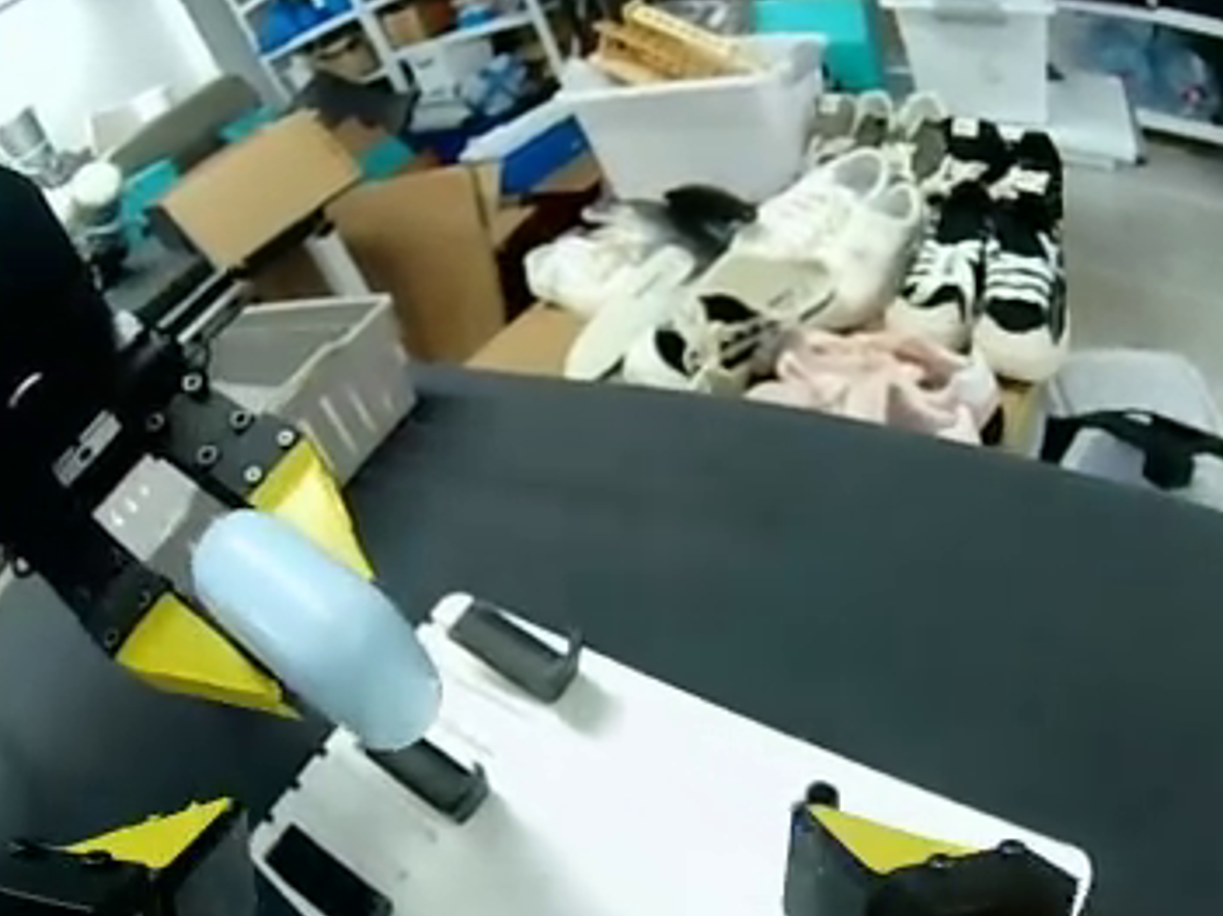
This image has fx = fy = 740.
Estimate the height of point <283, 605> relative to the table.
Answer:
Its height is 0.176 metres.
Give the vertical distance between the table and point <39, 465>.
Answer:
Its height is 0.200 metres.
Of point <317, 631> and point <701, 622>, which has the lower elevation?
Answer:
Point <701, 622> is lower.
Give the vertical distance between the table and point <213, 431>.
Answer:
Its height is 0.185 metres.
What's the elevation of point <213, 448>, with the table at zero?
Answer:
Its height is 0.184 metres.
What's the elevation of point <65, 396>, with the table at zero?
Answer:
Its height is 0.208 metres.
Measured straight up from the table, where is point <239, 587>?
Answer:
It's 0.179 metres up.
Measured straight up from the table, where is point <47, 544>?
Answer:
It's 0.188 metres up.
